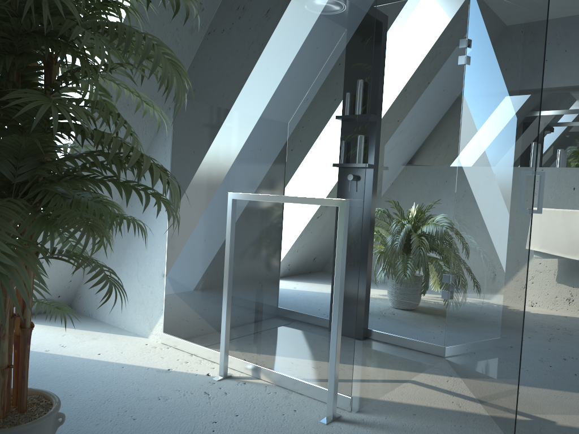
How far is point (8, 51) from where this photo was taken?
1210 millimetres

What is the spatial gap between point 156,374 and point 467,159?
187 cm

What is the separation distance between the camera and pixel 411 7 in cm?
295

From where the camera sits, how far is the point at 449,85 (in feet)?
9.20

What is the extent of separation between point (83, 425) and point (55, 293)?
64.6 inches

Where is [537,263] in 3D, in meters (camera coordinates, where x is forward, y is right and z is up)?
(4.38, 2.17, -0.41)

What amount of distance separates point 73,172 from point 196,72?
154 cm

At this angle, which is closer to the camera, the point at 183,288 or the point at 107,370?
the point at 107,370

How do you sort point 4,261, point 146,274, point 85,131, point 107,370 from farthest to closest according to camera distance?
point 146,274
point 107,370
point 85,131
point 4,261

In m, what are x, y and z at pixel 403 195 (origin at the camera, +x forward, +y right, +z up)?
(2.98, 0.68, 0.13)

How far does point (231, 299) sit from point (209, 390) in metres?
0.41

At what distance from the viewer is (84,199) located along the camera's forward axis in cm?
125

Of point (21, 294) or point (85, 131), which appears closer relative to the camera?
point (21, 294)

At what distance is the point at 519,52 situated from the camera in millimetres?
1981

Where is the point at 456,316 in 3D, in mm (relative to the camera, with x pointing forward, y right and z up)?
(2641, 877, -523)

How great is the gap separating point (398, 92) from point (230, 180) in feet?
4.01

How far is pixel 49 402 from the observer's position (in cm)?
141

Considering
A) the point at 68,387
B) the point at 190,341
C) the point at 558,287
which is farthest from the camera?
the point at 558,287

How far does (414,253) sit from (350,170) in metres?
1.10

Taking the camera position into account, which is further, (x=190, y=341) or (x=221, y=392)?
(x=190, y=341)

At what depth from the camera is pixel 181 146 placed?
2686 mm

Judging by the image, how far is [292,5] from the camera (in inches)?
87.4

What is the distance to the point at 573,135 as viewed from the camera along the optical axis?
14.2ft
